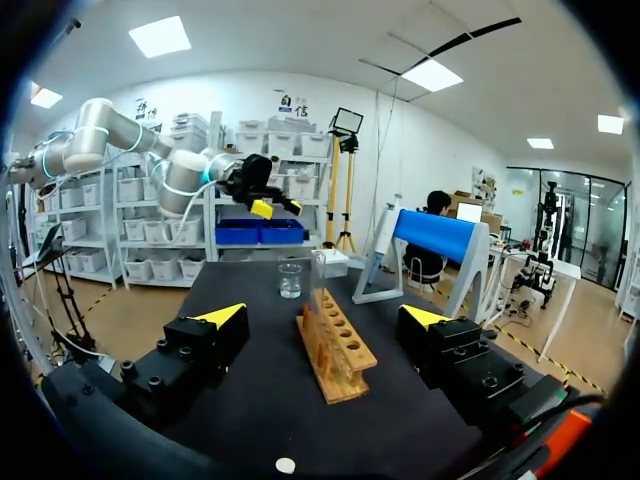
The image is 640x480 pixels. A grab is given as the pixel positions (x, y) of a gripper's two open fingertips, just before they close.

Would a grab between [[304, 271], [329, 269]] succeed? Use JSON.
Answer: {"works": true}

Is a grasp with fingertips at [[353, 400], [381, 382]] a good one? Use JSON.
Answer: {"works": false, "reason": "misses"}

